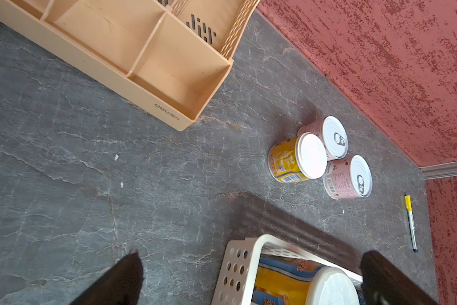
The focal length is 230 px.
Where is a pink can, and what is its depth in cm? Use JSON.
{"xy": [347, 178], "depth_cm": 42.3}
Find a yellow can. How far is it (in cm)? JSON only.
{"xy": [297, 157], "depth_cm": 33.3}
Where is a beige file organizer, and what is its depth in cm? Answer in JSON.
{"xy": [130, 3], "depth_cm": 23.4}
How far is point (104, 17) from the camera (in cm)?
25.4
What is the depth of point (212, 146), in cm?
33.2
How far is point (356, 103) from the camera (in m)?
0.671
